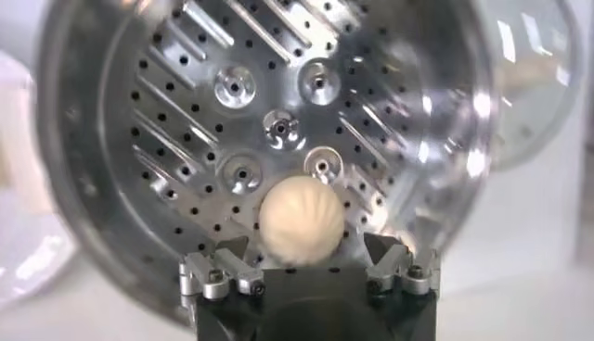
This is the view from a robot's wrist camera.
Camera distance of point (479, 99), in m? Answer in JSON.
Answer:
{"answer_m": 0.229}
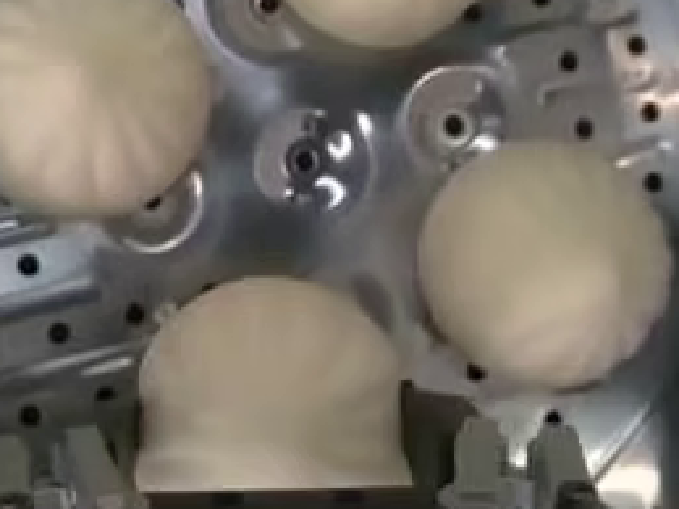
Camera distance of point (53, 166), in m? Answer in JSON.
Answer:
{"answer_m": 0.215}
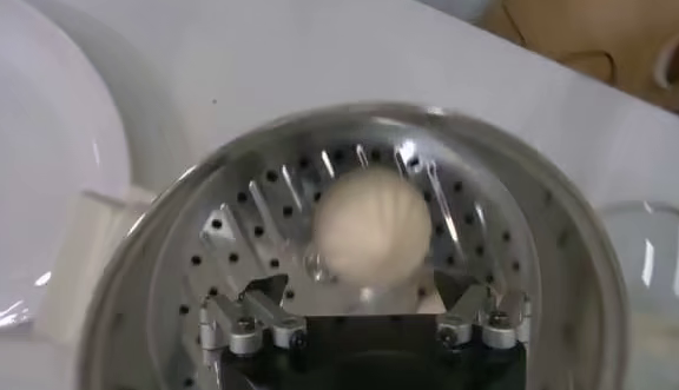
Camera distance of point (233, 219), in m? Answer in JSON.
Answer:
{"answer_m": 0.255}
